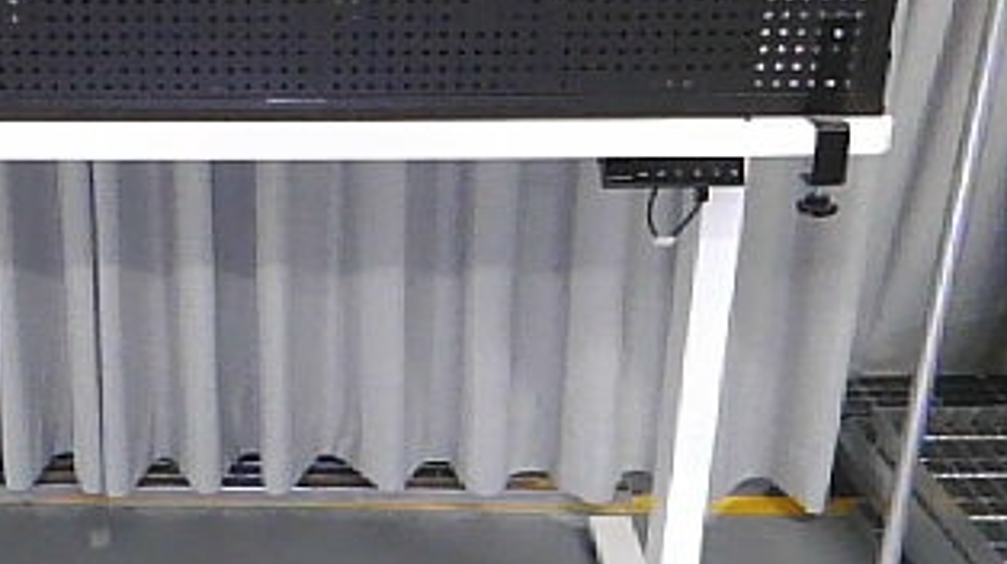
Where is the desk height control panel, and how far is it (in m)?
(643, 168), 1.398 m
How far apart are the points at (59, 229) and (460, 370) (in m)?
0.617
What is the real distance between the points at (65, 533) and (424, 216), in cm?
71.0
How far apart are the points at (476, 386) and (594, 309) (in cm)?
20.2
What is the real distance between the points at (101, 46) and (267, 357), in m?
0.937
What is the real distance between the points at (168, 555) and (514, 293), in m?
0.620
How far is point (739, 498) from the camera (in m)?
2.401
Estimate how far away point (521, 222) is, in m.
2.183
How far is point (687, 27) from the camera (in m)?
1.400
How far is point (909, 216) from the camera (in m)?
2.362
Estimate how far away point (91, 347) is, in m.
2.256
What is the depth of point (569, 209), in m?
2.202
